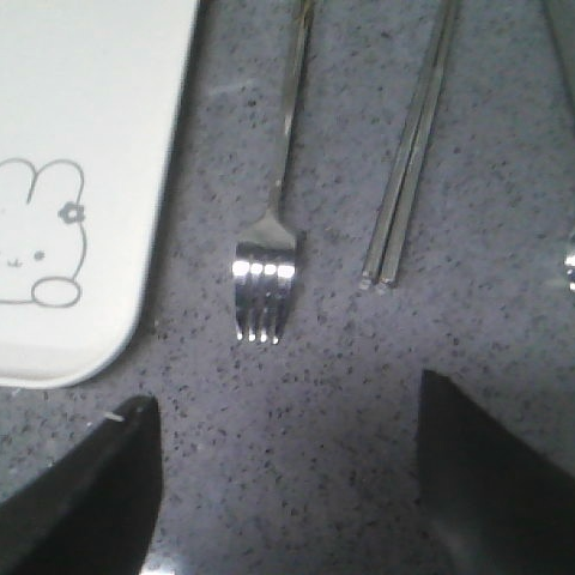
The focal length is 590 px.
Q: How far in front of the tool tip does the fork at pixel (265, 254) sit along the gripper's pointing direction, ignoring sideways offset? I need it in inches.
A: 5.2
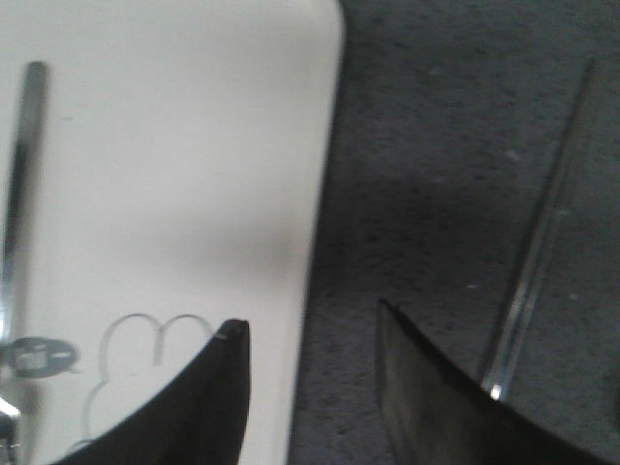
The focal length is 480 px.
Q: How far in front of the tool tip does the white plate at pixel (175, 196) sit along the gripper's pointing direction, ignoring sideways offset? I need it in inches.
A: 4.2
